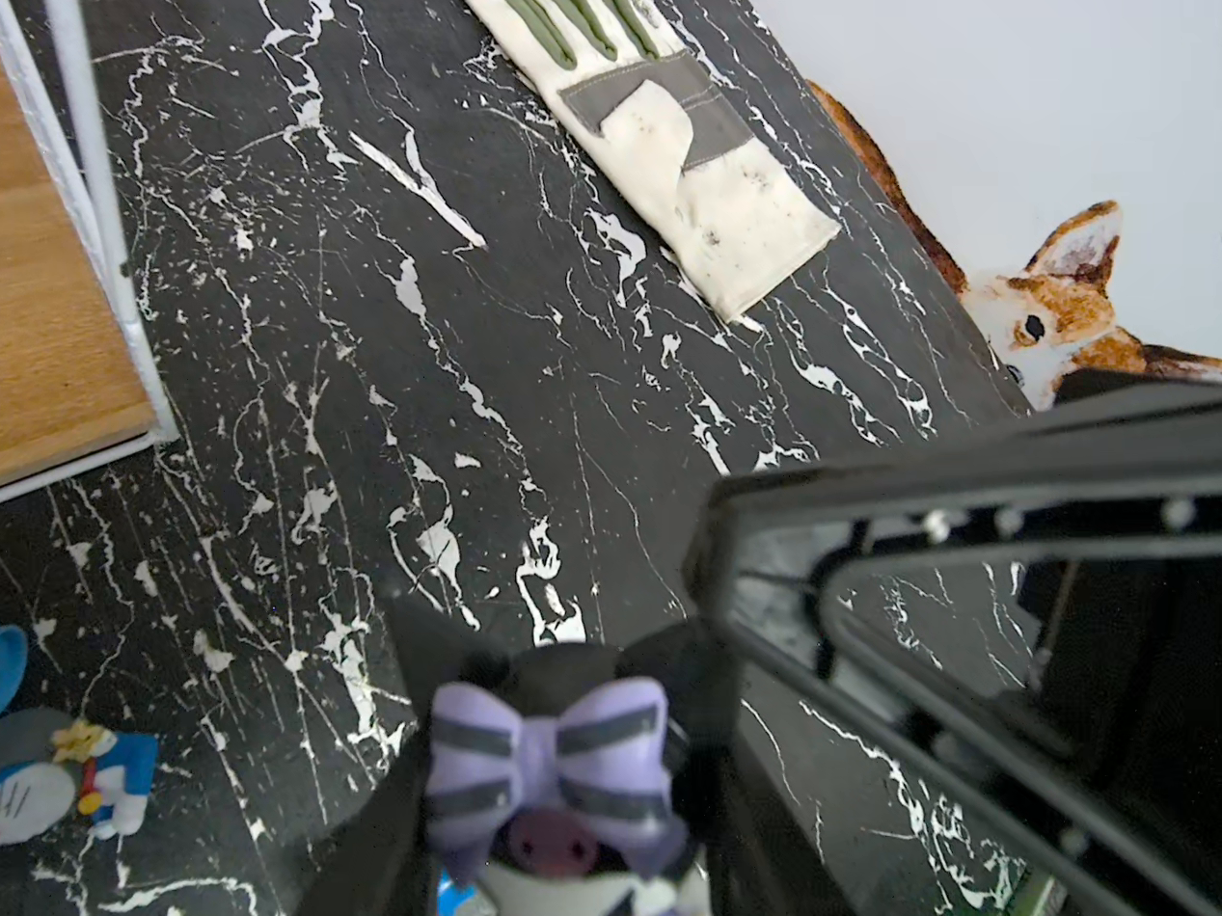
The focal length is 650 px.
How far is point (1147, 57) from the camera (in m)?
0.400
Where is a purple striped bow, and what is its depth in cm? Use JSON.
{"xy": [535, 769], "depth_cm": 6.9}
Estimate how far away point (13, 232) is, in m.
0.221
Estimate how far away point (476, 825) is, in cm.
7.0
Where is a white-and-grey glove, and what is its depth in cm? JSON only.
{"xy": [581, 27], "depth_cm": 40.4}
